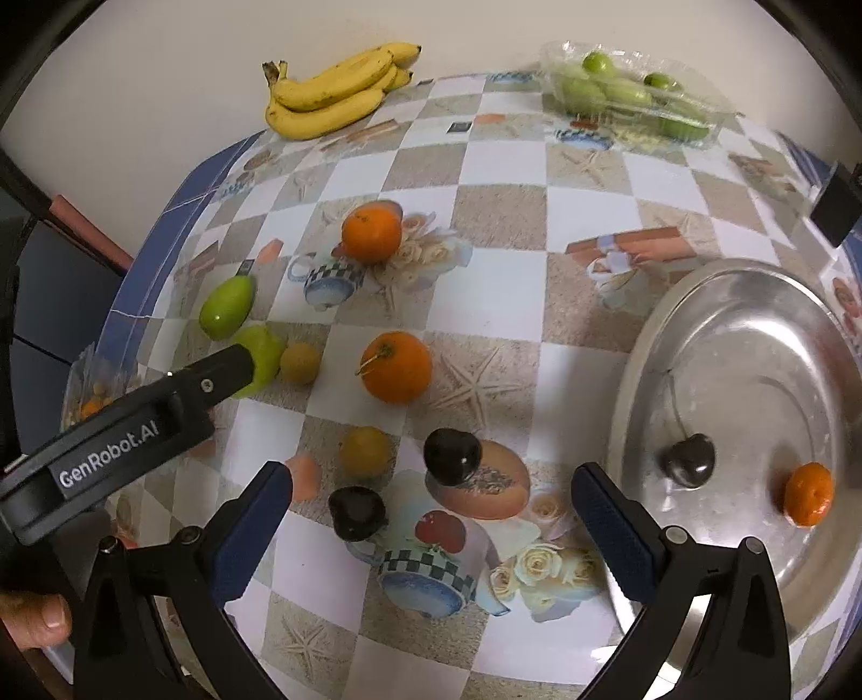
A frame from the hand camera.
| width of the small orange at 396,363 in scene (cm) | 3.5 |
